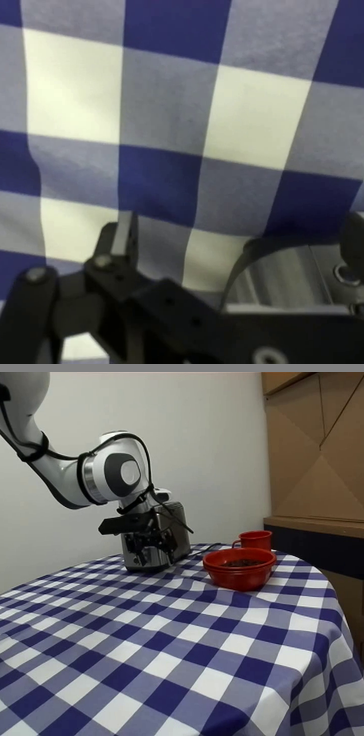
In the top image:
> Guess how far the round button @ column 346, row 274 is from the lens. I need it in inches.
Roughly 6.5 in.
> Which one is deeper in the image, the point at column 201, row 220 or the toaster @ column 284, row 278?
The point at column 201, row 220 is more distant.
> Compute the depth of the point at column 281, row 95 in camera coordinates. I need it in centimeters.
It's roughly 16.7 cm from the lens.
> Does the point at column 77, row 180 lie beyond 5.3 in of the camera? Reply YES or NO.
YES
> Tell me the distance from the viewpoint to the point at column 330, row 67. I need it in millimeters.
The camera is 160 mm from the point at column 330, row 67.
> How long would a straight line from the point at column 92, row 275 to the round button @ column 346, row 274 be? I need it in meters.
It comes to 0.115 m.
